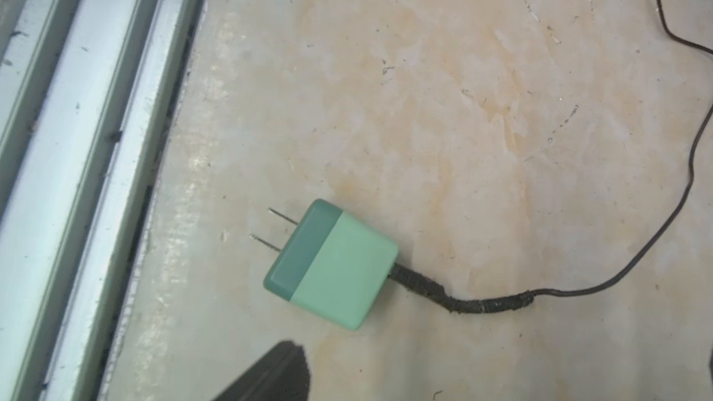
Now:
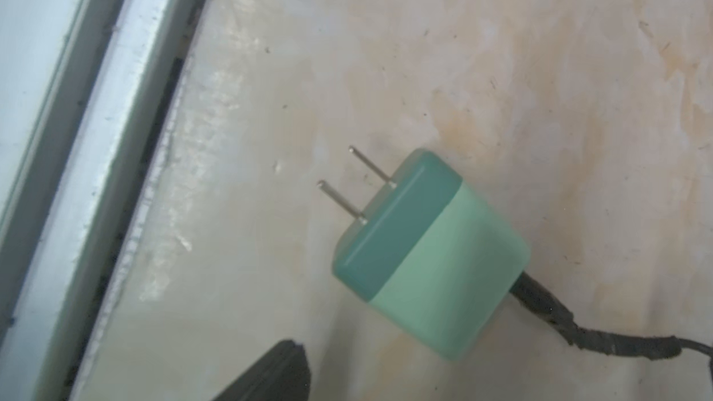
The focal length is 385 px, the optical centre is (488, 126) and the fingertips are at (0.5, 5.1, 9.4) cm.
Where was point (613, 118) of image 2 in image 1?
[457, 154]
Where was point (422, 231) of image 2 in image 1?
[319, 246]
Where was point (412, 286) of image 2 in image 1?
[317, 284]
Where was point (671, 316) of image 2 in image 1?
[533, 281]
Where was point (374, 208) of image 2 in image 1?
[287, 242]
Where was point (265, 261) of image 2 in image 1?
[221, 302]
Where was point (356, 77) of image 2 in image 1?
[271, 168]
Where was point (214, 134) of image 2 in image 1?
[178, 225]
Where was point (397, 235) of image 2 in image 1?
[302, 252]
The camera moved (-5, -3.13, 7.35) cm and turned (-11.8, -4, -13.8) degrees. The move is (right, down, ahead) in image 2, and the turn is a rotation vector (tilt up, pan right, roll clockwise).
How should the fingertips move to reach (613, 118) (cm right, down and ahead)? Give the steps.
In image 1: (457, 154)
Lens distortion: small
Corrected for the turn = (457, 154) rotated by (11.8, 4, 13.8) degrees = (487, 70)
Disparity in x = 487 - 613 = -126 px
Pixels from centre = 487 - 488 = -1 px
Depth = (focal length · move right - pixels from centre · move ahead) / disparity = (385 · (-5) - (-1) · 7.35) / (-126) = (-1925 - (-7.35)) / (-126) = -1917.65 / (-126) = 15.2 cm
Right of the camera = (x - centre x) · depth / focal length = (613 - 488) · 15.2 / 385 = 4.9 cm
Down from the camera = (y - centre y) · depth / focal length = (118 - 126) · 15.2 / 385 = -0.3 cm
From the fingertips = (right, down, depth) - fingertips = (4.9, -0.3, 15.2) - (0.5, 5.1, 9.4) = (4.4, -5.4, 5.8) cm
Between the fingers? no
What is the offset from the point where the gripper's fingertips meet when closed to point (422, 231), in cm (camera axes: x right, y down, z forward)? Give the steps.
In image 1: (319, 246)
Lens distortion: small
Corrected for the turn = (319, 246) rotated by (11.8, 4, 13.8) degrees = (342, 124)
Disparity in y = 124 - 231 = -107 px
Pixels from centre = 124 - 126 = -2 px
Depth = (focal length · move down - pixels from centre · move ahead) / disparity = (385 · (-3.13) - (-2) · 7.35) / (-107) = (-1205.05 - (-14.7)) / (-107) = -1190.35 / (-107) = 11.1 cm
Right of the camera ≈ -1.9 cm
Down from the camera ≈ 2.8 cm
From the fingertips = (right, down, depth) - fingertips = (-1.9, 2.8, 11.1) - (0.5, 5.1, 9.4) = (-2.4, -2.3, 1.7) cm
Between the fingers? no
